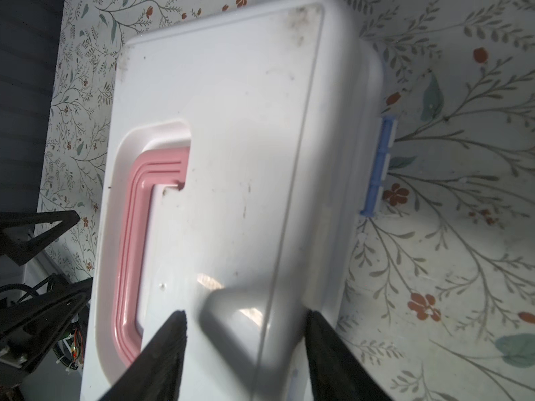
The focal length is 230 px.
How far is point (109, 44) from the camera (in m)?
0.389
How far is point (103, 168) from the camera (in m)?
0.394
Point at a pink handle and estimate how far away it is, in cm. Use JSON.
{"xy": [158, 166], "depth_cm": 12.9}
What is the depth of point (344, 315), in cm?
18.5
